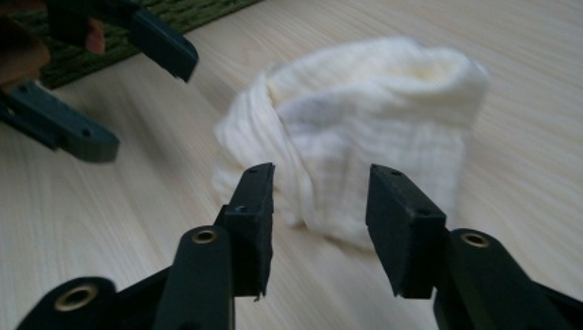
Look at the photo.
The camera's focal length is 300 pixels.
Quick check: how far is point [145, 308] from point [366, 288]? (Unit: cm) 11.5 cm.
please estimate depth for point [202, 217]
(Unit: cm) 18.0 cm.
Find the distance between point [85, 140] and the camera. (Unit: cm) 12.1 cm.
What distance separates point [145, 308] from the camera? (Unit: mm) 63 mm.
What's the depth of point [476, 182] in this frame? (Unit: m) 0.180 m.
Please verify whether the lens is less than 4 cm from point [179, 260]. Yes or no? No.
